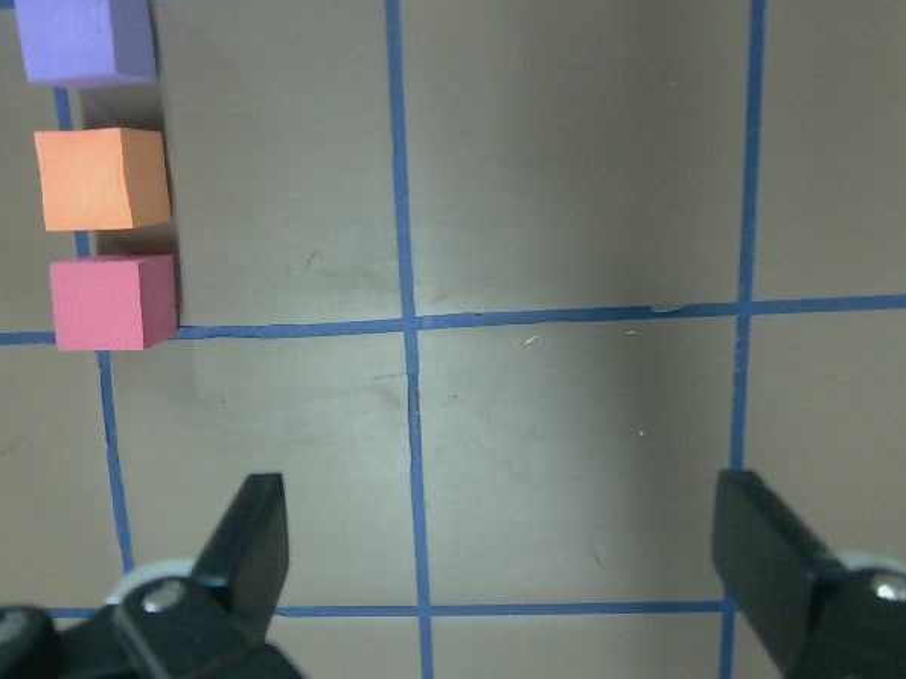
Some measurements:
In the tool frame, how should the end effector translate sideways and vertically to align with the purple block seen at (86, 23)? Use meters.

Left 0.239 meters, up 0.153 meters.

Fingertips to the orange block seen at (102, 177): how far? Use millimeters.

Around 395 millimeters.

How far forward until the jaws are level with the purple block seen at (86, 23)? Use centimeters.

Around 30.6 centimeters.

